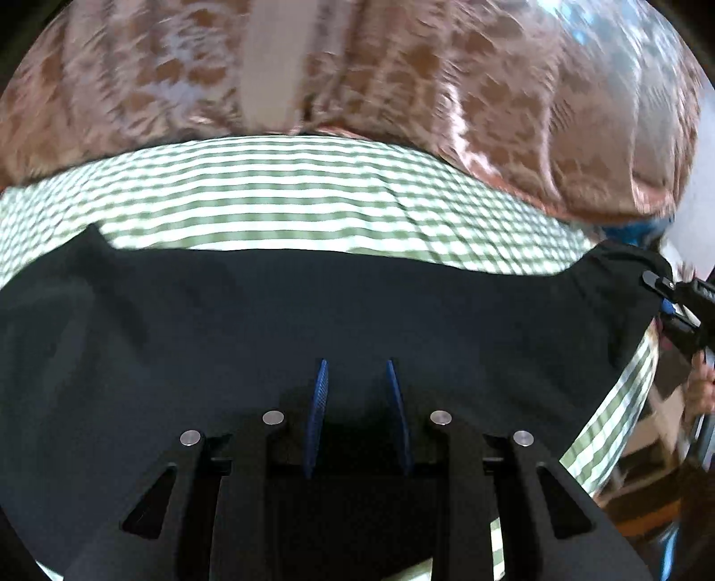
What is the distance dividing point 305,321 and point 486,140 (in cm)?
47.1

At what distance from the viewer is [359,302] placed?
172 millimetres

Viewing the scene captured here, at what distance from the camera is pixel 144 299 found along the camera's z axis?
13.0 cm

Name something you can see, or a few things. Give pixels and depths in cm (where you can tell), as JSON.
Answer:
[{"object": "shiny brown floral curtain", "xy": [492, 90], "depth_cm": 31.5}, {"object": "black pants", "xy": [358, 309]}]

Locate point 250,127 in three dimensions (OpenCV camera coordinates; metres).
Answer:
(-0.171, -0.274, 0.354)

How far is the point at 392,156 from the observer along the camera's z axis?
0.395 meters

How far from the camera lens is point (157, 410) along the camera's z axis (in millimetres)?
104

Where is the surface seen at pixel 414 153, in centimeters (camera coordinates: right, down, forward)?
(9.9, -25.6, 42.9)

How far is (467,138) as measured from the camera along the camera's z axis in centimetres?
40.6

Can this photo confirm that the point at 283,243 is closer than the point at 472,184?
Yes

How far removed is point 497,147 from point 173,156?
535mm

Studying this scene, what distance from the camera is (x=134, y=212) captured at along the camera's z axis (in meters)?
0.205

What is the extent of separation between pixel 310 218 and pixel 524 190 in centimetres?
46.5

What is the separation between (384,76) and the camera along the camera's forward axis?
12.90 inches

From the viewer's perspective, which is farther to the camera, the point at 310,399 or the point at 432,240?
the point at 432,240

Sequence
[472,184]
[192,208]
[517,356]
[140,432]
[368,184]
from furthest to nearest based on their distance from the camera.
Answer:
[472,184] → [368,184] → [192,208] → [517,356] → [140,432]

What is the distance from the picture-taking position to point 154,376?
0.372 feet

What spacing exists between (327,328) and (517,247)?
12.91 inches
